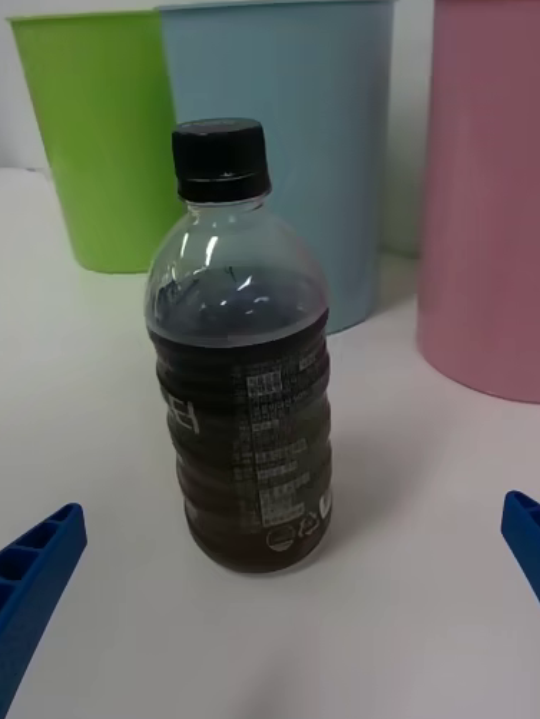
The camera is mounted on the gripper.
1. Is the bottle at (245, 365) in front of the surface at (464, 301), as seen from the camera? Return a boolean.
true
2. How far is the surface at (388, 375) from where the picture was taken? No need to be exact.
around 38 cm
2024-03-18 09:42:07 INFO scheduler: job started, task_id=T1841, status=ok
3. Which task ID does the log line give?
Task ID T1841
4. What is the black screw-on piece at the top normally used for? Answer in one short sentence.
It seals the container so the contents don't spill.
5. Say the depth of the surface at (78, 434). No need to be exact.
around 34 cm
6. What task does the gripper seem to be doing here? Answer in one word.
Grasping
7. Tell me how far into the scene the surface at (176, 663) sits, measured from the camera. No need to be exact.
around 22 cm
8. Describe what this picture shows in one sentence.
A clear plastic bottle of dark liquid with a black cap stands on a white surface between two blue gripper fingers, with green, light blue and pink bins behind it.
